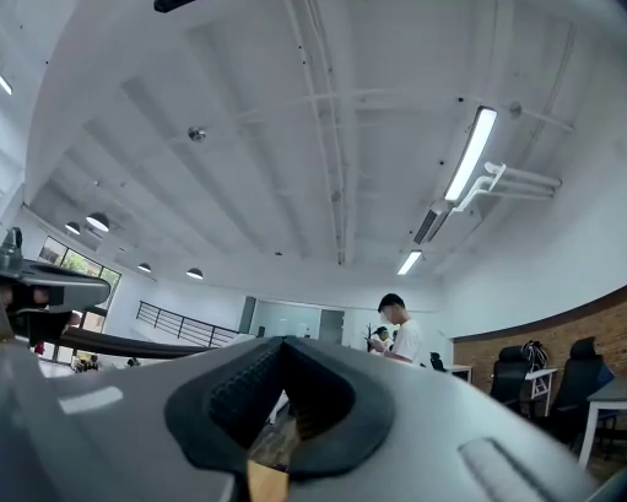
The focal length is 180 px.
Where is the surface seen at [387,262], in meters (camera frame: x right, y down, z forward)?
(1.987, 0.299, 4.903)

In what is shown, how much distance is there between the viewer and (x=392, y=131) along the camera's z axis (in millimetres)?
1871

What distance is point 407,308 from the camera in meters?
4.488

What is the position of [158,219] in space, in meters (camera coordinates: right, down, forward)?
(-4.390, -0.915, 4.136)

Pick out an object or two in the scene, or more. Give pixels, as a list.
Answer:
- standing person (396,327)

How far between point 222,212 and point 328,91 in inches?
131.42

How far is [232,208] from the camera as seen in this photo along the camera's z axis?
369.2 centimetres

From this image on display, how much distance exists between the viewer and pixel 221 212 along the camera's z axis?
3820mm

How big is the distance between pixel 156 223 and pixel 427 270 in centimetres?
764.6

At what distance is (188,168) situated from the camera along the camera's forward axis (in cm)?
248.3

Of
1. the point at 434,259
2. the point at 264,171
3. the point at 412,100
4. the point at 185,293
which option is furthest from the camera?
the point at 185,293

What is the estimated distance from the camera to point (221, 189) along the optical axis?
10.418 ft

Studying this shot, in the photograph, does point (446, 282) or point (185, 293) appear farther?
point (185, 293)

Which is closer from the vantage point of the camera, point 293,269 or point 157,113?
point 157,113

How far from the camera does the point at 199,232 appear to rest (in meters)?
4.460

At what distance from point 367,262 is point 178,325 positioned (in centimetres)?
618.8

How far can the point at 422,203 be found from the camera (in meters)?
2.798

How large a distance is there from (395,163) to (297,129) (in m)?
1.345
